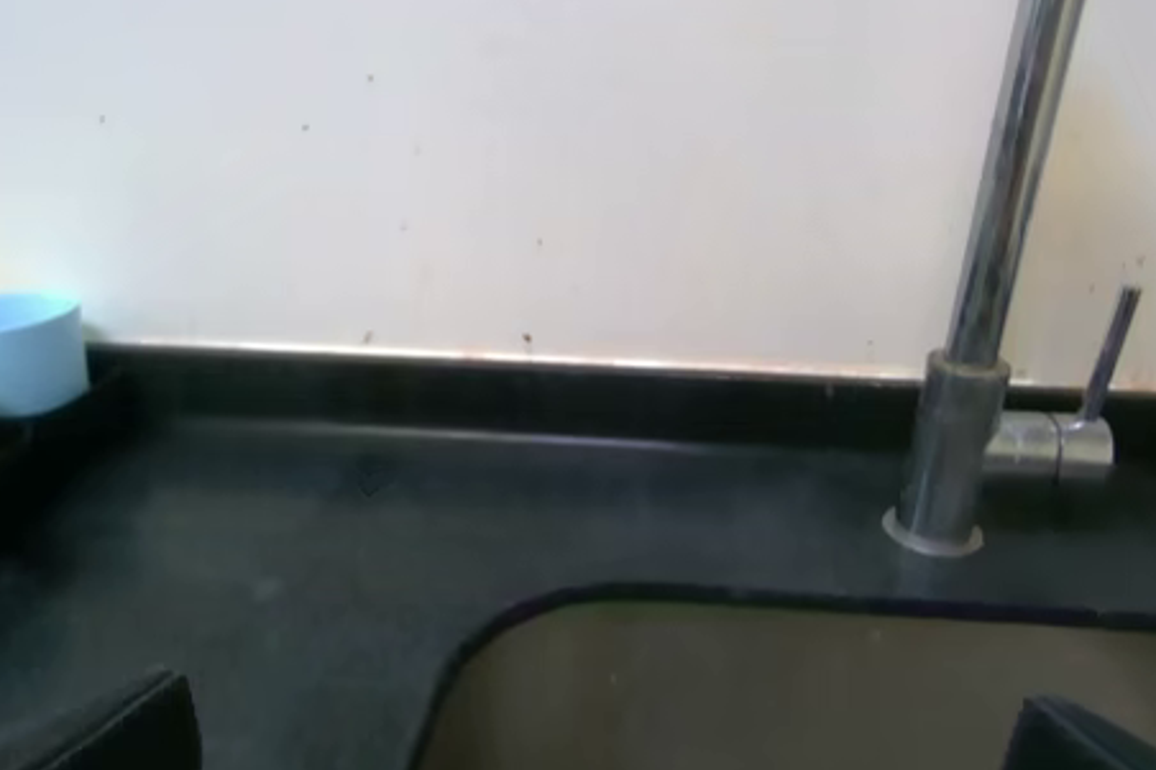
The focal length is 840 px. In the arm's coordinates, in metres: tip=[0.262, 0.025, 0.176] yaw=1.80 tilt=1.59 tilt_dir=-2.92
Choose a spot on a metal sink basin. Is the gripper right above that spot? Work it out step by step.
Metal sink basin: pixel (684, 748)
Spot straight below the gripper: below the image
Error right in the image: about 0.022 m
Error up in the image: about 0.147 m
Image right, in the arm's axes = (cos(yaw), sin(yaw)) = (cos(1.80), sin(1.80)) = (-0.227, 0.974)
Image up, in the arm's axes = (-sin(yaw), cos(yaw)) = (-0.974, -0.227)
Move = error right * image right + error up * image up = 0.022 * (-0.227, 0.974) + 0.147 * (-0.974, -0.227) = (-0.148, -0.012) m
Goal = tip + move = (0.262, 0.025) + (-0.148, -0.012) = (0.114, 0.013) m
Length of the move = sqrt((-0.148)^2 + (-0.012)^2) = 0.148 m
Lined up (within 0.02 m)? 0.148 >= 0.02, so no
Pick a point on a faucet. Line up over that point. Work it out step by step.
Faucet: pixel (975, 441)
Spot straight below the gripper: below the image
Error right in the image: about 0.161 m
Error up in the image: about 0.268 m
Image right, in the arm's axes = (cos(yaw), sin(yaw)) = (cos(1.80), sin(1.80)) = (-0.227, 0.974)
Image up, in the arm's axes = (-sin(yaw), cos(yaw)) = (-0.974, -0.227)
Move = error right * image right + error up * image up = 0.161 * (-0.227, 0.974) + 0.268 * (-0.974, -0.227) = (-0.298, 0.096) m
Goal = tip + move = (0.262, 0.025) + (-0.298, 0.096) = (-0.036, 0.121) m
Length of the move = sqrt((-0.298)^2 + 0.096^2) = 0.313 m
Lined up to begin with (within 0.02 m)? 0.313 >= 0.02, so no
